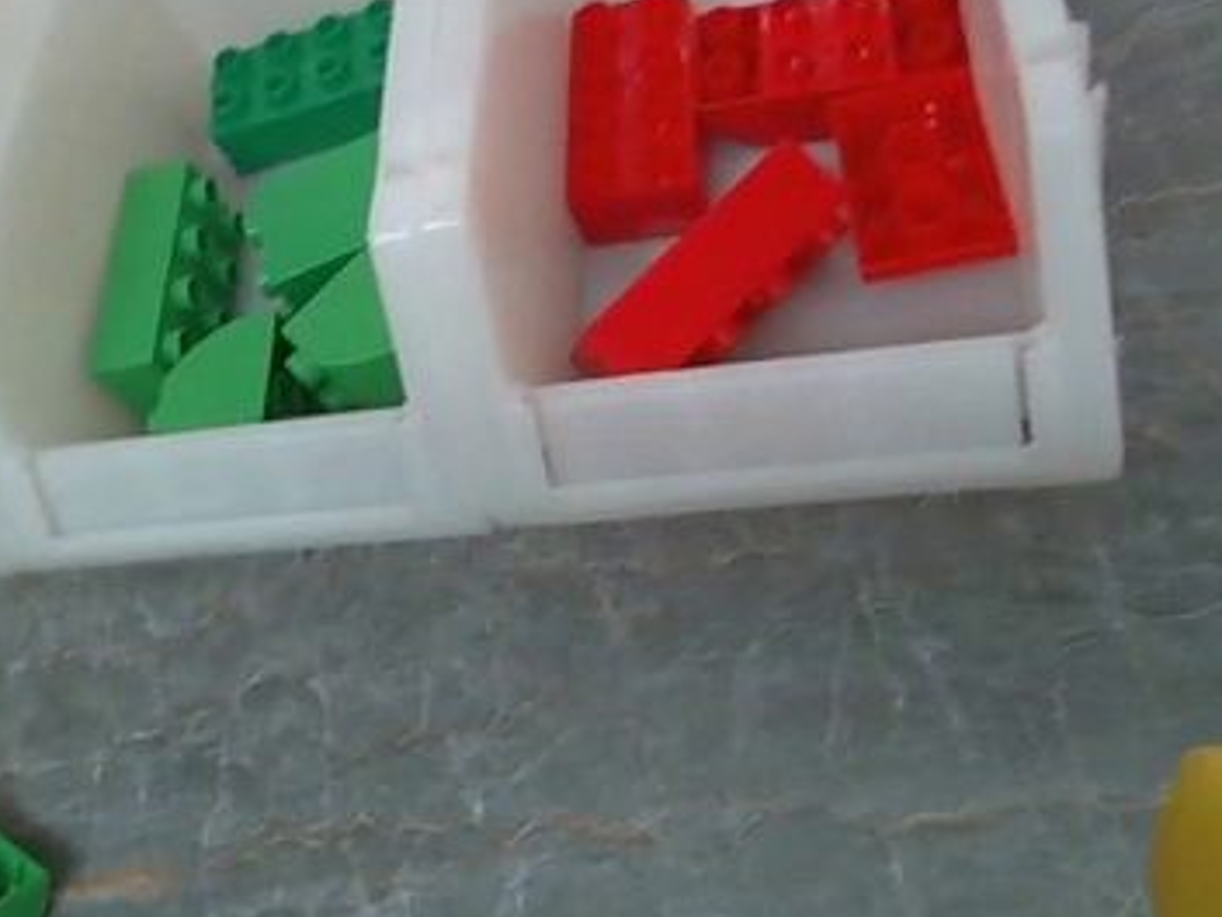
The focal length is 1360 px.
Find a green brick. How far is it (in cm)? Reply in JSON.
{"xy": [175, 241], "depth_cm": 34.7}
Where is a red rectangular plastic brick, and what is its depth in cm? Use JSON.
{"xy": [692, 303], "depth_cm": 28.1}
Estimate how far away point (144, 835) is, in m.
0.302
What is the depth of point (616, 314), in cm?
28.3
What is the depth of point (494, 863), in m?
0.271
